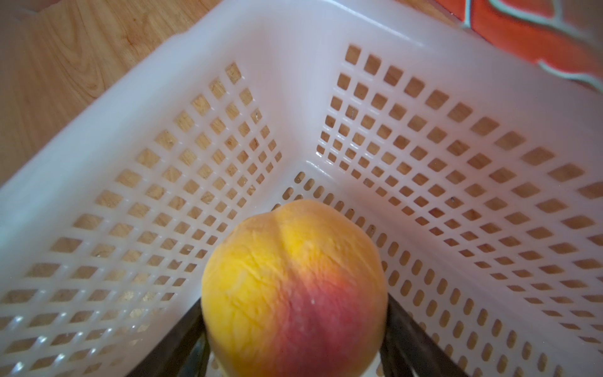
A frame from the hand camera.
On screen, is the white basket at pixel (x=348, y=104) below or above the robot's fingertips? above
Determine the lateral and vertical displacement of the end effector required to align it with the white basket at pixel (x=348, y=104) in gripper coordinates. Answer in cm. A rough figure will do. right: 3 centimeters, up: 7 centimeters
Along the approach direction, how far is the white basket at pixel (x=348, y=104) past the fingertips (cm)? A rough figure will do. 6 centimeters
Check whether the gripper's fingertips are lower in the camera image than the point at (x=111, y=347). no
